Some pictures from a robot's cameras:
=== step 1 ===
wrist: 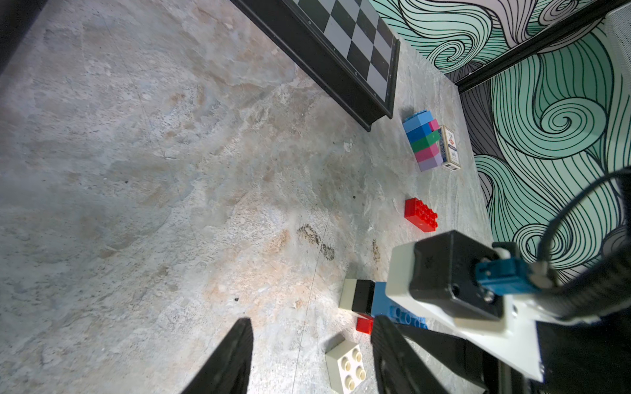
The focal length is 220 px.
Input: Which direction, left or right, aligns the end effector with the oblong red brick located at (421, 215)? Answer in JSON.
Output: {"answer": "right"}
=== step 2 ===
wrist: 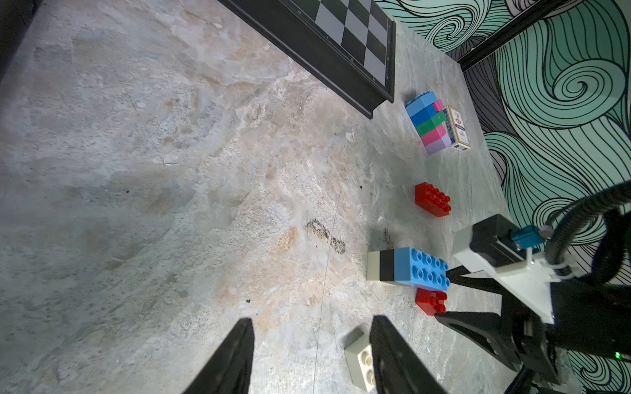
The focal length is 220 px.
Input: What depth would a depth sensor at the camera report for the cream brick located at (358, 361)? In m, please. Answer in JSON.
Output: {"answer_m": 0.20}
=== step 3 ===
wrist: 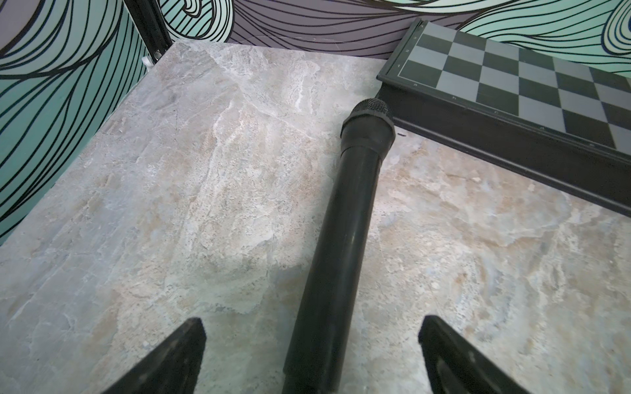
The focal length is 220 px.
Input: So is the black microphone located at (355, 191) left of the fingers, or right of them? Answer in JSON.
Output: {"answer": "right"}
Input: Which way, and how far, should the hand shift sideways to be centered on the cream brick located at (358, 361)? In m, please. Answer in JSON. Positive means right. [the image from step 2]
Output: {"right_m": 0.04}
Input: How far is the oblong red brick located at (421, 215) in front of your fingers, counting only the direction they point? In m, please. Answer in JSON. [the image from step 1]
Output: {"answer_m": 0.25}
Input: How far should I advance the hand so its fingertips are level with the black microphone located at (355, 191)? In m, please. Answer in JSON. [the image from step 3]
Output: {"answer_m": 0.09}
